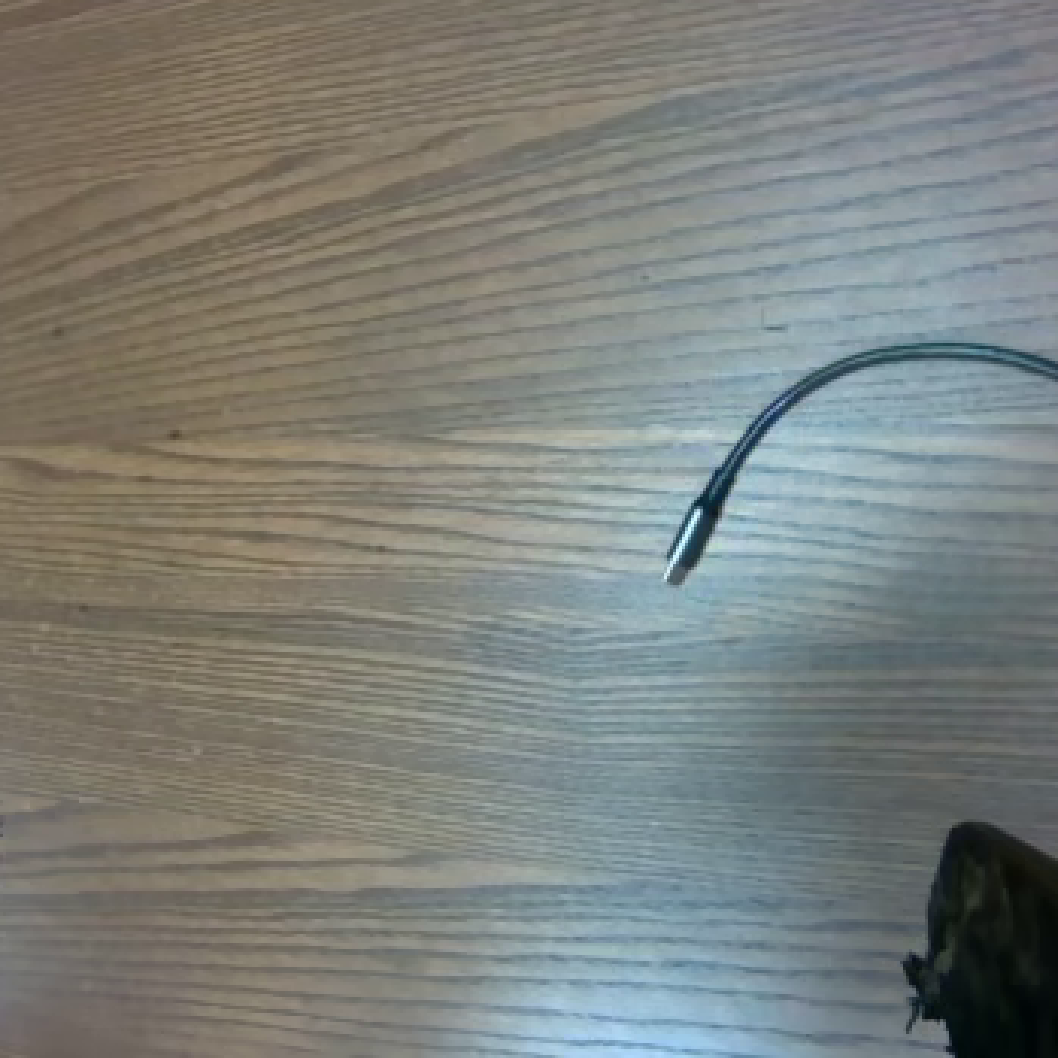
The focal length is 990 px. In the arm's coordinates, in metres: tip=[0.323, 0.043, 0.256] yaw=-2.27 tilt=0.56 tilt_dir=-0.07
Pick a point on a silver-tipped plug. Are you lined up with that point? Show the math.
Silver-tipped plug: at (698, 525)
Going straight down, the gripper lands at: (721, 620)
Offset right in the picture ≈ -0.008 m
Offset up in the picture ≈ 0.033 m
Picture right, in the arm's axes = (cos(yaw), sin(yaw)) = (cos(-2.27), sin(-2.27)) = (-0.644, -0.765)
Picture up, in the arm's axes = (-sin(yaw), cos(yaw)) = (0.765, -0.644)
Move = offset right × picture right + offset up × picture up = -0.008 × (-0.644, -0.765) + 0.033 × (0.765, -0.644) = (0.030, -0.015) m
Goal = tip + move = (0.323, 0.043) + (0.030, -0.015) = (0.353, 0.028) m
Distance to move = √(0.030² + (-0.015)²) = 0.034 m
Lined up (within 0.02 m)? 0.034 ≥ 0.02, so no
